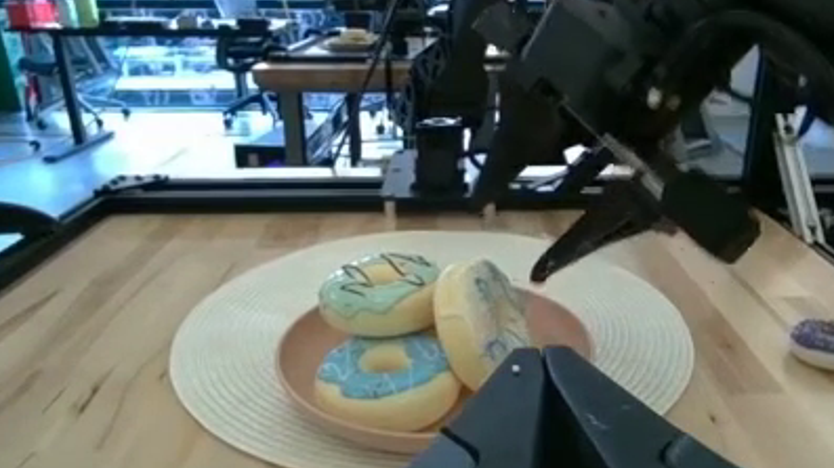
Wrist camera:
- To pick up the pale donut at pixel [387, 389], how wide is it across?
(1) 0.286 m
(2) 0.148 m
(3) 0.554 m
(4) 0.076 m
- 4
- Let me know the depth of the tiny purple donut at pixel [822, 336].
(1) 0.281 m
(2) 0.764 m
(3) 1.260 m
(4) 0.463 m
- 4
